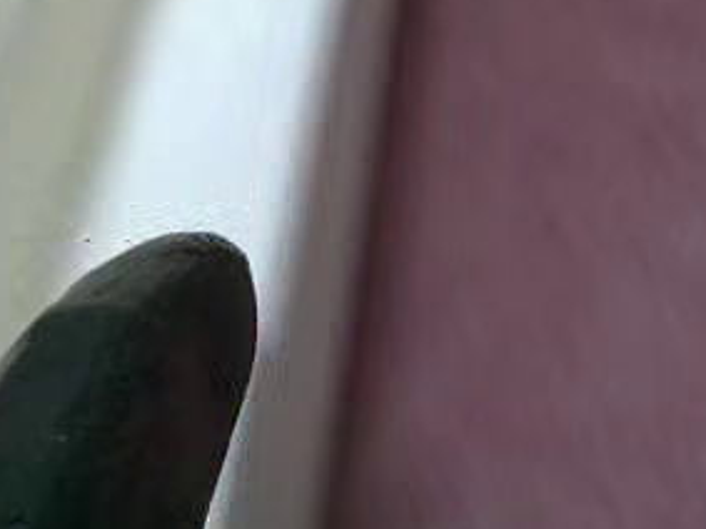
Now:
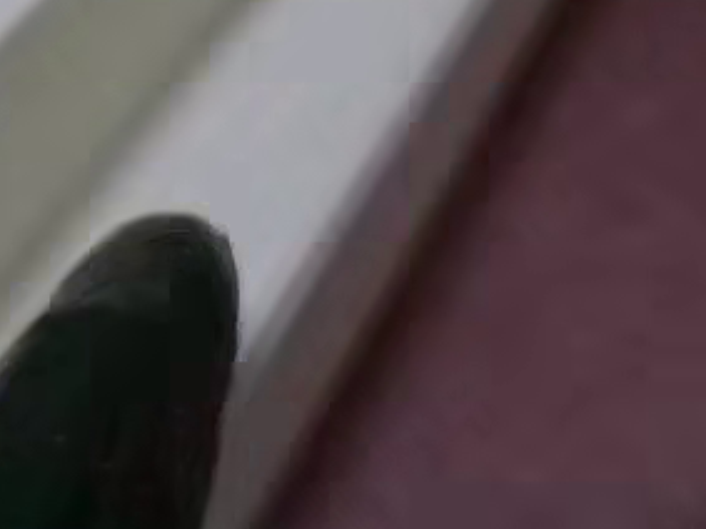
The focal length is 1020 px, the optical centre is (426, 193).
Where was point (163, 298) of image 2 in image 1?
on the gripper
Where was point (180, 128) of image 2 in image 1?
out of view
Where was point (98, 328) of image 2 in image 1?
on the gripper
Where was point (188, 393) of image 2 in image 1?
on the gripper
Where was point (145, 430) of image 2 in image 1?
on the gripper
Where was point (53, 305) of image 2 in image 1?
on the gripper
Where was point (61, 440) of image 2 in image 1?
on the gripper
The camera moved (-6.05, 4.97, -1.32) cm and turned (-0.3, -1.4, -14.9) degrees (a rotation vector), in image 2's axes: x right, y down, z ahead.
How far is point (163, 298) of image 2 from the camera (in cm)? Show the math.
Match in image 1: it moves with the camera, so can't triangulate
Estimated depth ~ 7.9 cm
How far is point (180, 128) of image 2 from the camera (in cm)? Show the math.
Match in image 1: out of view, so can't triangulate
Estimated depth ~ 16.6 cm
